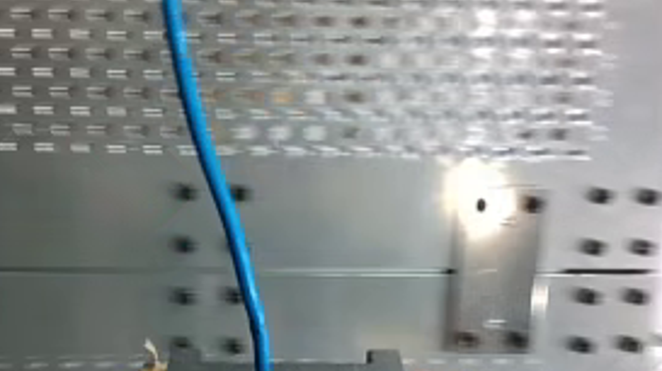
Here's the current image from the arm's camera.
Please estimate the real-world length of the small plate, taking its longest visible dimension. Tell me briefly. 0.113 meters, roughly.
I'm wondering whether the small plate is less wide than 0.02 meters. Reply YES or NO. NO
